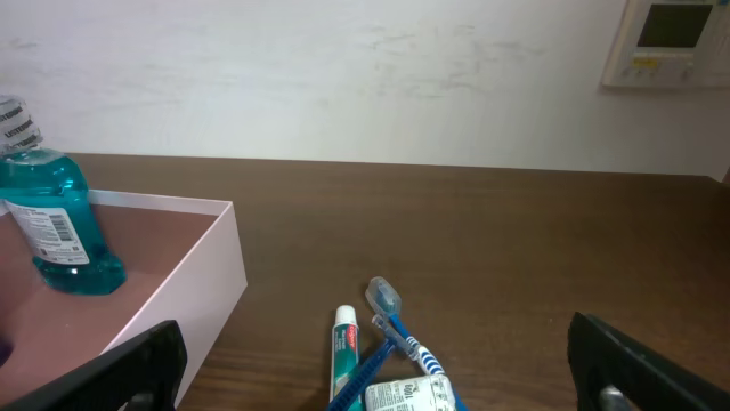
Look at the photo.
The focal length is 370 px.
For the fingers to line up with the box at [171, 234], the hand should shift 0.17 m left.
The blue toothbrush at [383, 298] lies roughly 0.23 m from the fingertips.
In the left-right direction, the teal bottle is displaced from the claw by 0.24 m left.
To be level with the teal bottle, the gripper must still advance 0.18 m.
Getting the TCP in line with the toothpaste at [346, 352] takes 0.01 m left and 0.14 m down.
